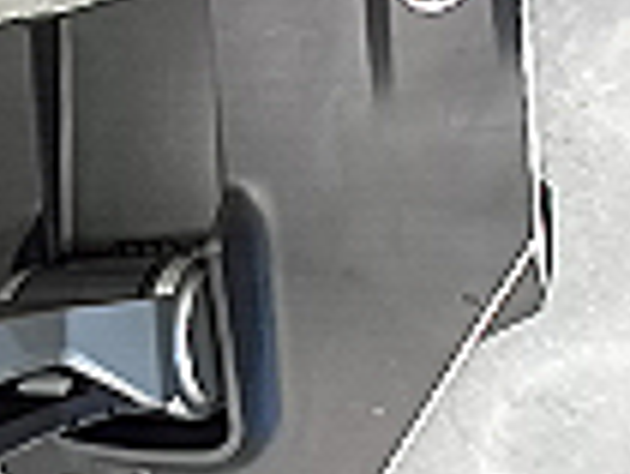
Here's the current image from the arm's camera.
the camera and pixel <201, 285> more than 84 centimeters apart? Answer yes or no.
no
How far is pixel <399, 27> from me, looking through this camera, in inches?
15.8 inches
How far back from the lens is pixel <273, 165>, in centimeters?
42.4 centimeters
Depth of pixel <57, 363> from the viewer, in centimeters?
27.1 centimeters
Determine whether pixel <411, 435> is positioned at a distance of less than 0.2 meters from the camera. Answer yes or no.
no
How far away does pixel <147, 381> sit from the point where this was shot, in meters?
0.341 meters
